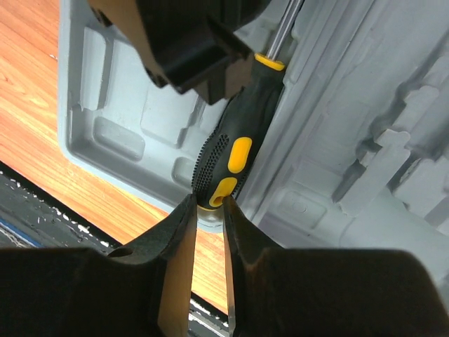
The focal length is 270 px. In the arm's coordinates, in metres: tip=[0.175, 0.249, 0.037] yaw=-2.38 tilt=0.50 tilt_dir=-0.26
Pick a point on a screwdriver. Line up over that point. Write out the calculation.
Screwdriver: pixel (228, 154)
Spot straight below the gripper: (210, 202)
Gap right in the picture ≈ 0.011 m
Gap up in the picture ≈ 0.031 m
Picture right, in the arm's axes = (cos(yaw), sin(yaw)) = (cos(-2.38), sin(-2.38)) = (-0.724, -0.690)
Picture up, in the arm's axes = (-sin(yaw), cos(yaw)) = (0.690, -0.724)
Move = gap right × picture right + gap up × picture up = 0.011 × (-0.724, -0.690) + 0.031 × (0.690, -0.724) = (0.013, -0.030) m
Target = tip + move = (0.175, 0.249) + (0.013, -0.030) = (0.188, 0.219) m
Distance to move = √(0.013² + (-0.030)²) = 0.033 m
Lined up before moving (within 0.02 m)? 0.033 ≥ 0.02, so no
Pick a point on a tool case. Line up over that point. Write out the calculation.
Tool case: pixel (349, 172)
Spot straight below the gripper: (210, 202)
Gap right in the picture ≈ 0.070 m
Gap up in the picture ≈ 0.019 m
Picture right, in the arm's axes = (cos(yaw), sin(yaw)) = (cos(-2.38), sin(-2.38)) = (-0.724, -0.690)
Picture up, in the arm's axes = (-sin(yaw), cos(yaw)) = (0.690, -0.724)
Move = gap right × picture right + gap up × picture up = 0.070 × (-0.724, -0.690) + 0.019 × (0.690, -0.724) = (-0.038, -0.062) m
Target = tip + move = (0.175, 0.249) + (-0.038, -0.062) = (0.137, 0.187) m
Distance to move = √((-0.038)² + (-0.062)²) = 0.073 m
Lined up before moving (within 0.02 m)? 0.073 ≥ 0.02, so no
